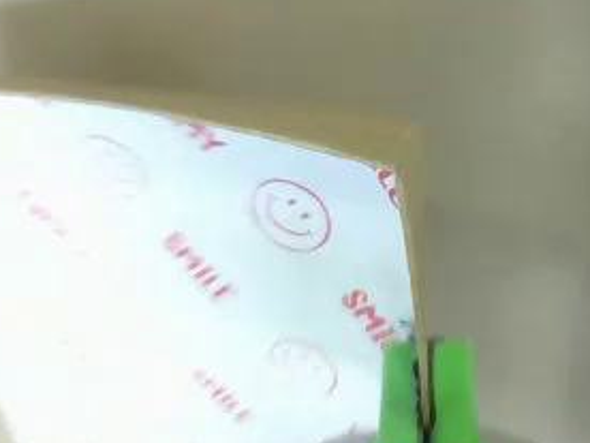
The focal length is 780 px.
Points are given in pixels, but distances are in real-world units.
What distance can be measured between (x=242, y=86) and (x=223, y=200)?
0.052m

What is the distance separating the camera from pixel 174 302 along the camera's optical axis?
6.50 inches

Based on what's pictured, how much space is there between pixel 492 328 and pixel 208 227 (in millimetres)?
100

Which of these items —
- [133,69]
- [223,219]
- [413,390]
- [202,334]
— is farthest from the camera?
[133,69]

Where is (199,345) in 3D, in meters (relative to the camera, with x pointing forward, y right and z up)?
(0.170, -0.021, -0.027)

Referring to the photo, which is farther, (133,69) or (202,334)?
(133,69)

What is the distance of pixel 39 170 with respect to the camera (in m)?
0.158

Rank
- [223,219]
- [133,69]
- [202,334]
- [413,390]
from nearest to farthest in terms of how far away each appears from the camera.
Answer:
[413,390]
[223,219]
[202,334]
[133,69]

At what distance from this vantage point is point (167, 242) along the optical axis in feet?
0.511

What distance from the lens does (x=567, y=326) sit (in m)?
0.207

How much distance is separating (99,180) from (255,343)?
47mm

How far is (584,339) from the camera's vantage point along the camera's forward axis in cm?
20.8

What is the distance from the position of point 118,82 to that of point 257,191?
0.073m

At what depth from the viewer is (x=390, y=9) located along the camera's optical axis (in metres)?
0.168

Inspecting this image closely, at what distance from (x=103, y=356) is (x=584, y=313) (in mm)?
128

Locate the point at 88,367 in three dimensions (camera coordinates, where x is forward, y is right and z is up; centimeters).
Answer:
(18.8, -5.2, -3.6)

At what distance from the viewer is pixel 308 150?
0.133 m

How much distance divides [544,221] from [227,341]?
8.5 centimetres

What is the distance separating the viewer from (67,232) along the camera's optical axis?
0.165m

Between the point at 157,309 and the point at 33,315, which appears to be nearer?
the point at 157,309

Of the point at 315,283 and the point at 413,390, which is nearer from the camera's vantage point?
the point at 413,390

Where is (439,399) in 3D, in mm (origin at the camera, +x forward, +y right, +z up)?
(120, 22, -29)

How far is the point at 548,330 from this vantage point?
0.209 meters
